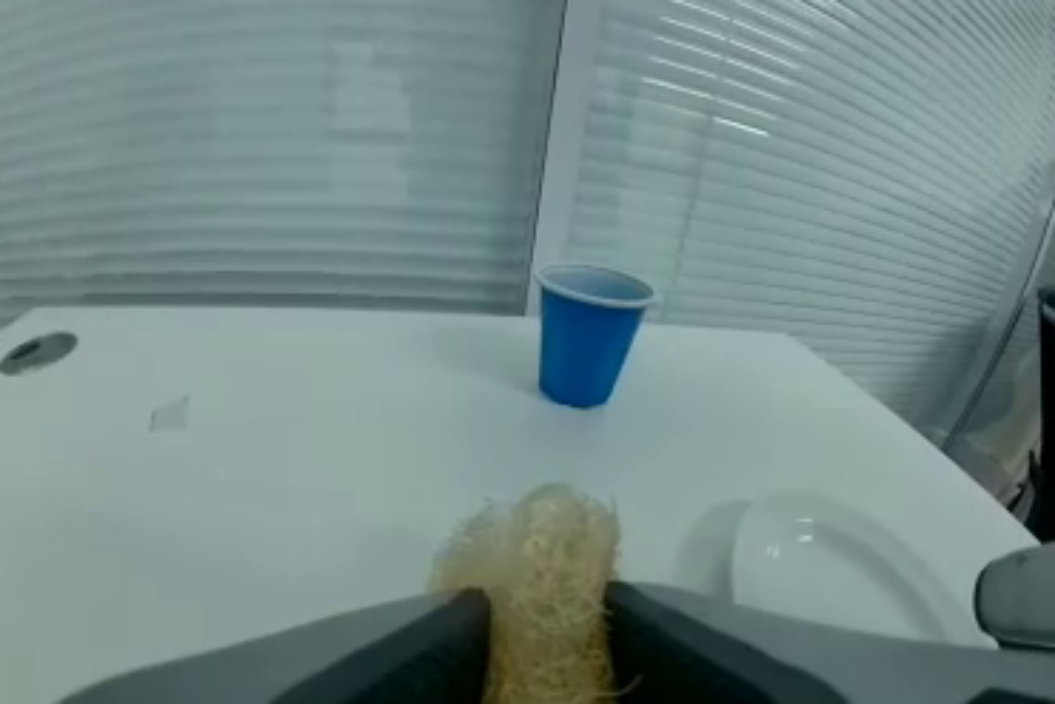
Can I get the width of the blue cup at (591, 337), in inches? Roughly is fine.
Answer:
Around 2in
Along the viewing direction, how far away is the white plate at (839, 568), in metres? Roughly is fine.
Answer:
Around 0.17m
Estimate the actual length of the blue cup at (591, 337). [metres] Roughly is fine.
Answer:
Around 0.09m
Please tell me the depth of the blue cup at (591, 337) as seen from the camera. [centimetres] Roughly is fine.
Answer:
Around 24cm
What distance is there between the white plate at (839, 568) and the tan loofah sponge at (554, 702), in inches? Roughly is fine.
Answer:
Around 7in
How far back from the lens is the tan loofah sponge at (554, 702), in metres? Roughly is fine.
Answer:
Around 0.09m
